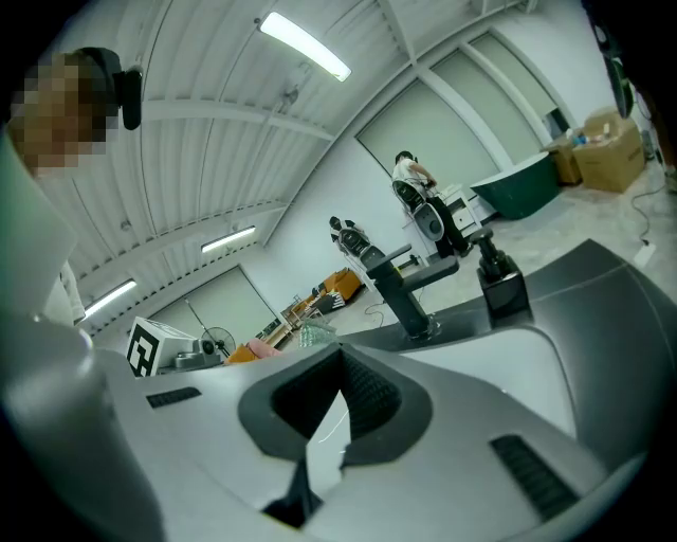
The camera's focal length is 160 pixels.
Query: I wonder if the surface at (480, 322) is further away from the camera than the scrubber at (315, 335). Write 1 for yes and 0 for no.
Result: 1
